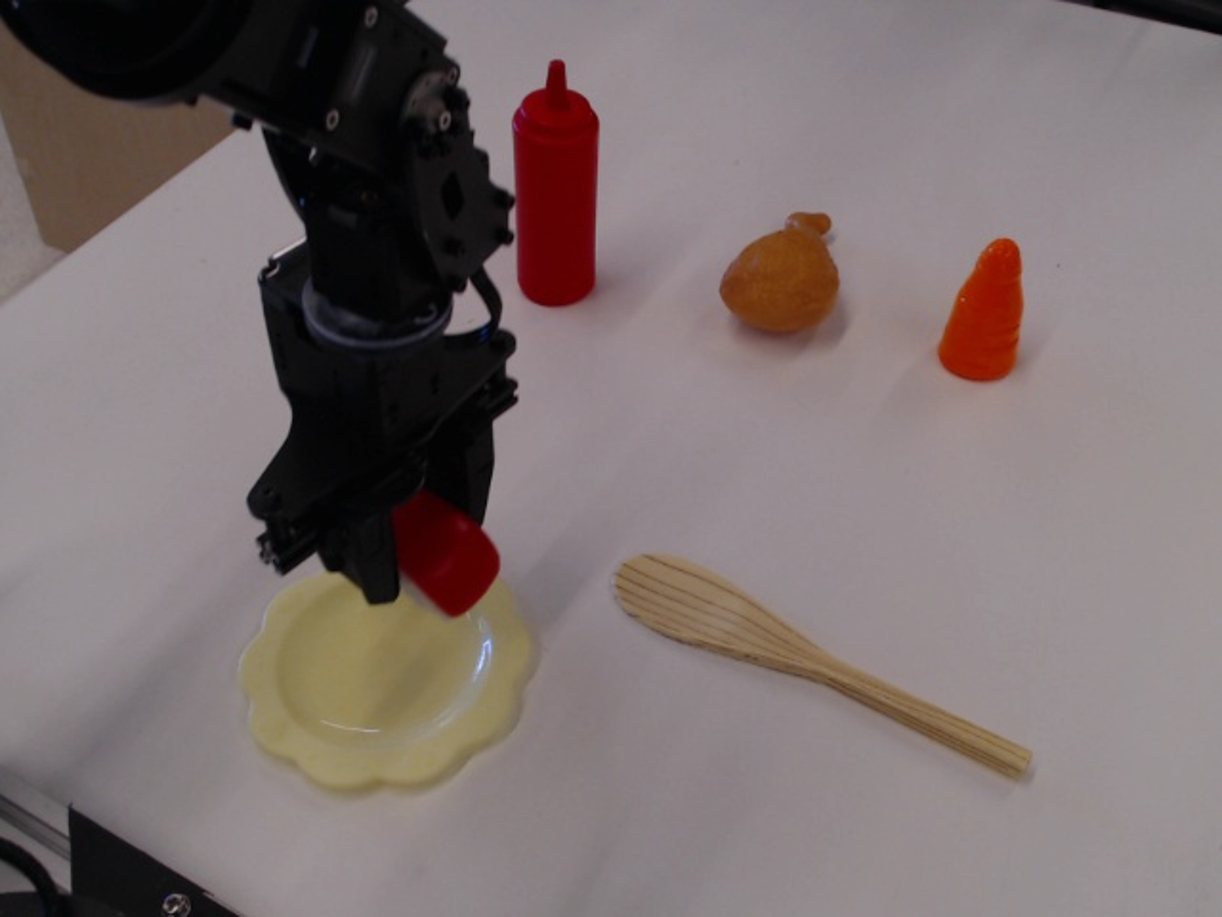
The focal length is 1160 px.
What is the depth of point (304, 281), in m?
0.32
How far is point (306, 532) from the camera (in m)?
0.34
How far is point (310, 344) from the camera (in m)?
0.33
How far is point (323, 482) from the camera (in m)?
0.33
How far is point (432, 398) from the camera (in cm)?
34.2
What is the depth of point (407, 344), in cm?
30.6
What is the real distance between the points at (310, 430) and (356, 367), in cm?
3.6
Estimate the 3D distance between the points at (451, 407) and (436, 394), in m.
0.01
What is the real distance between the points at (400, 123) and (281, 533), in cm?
13.1
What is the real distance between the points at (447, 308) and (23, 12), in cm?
13.8
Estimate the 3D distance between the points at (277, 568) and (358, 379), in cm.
6.3
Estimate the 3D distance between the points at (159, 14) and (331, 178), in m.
0.11
